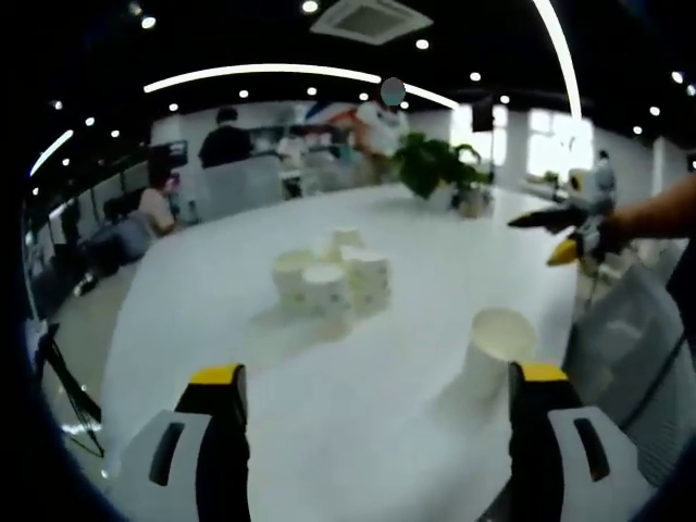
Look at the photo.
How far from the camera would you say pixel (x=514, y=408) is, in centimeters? 7.3 cm.
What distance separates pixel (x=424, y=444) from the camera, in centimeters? 16.2 cm.
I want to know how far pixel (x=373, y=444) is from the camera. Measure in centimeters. 16.6 cm.
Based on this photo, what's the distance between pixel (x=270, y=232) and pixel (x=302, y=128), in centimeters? 493.5 cm.
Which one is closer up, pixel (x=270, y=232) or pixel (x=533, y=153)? Pixel (x=270, y=232).
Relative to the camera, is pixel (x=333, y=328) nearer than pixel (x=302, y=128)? Yes.
